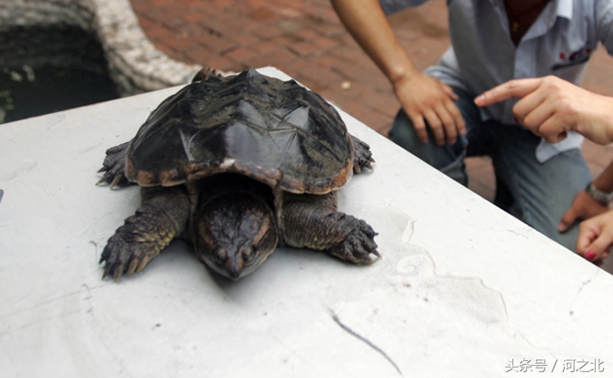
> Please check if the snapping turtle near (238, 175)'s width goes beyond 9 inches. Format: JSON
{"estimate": true}
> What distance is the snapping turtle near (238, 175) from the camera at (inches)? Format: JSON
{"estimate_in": 29.7}
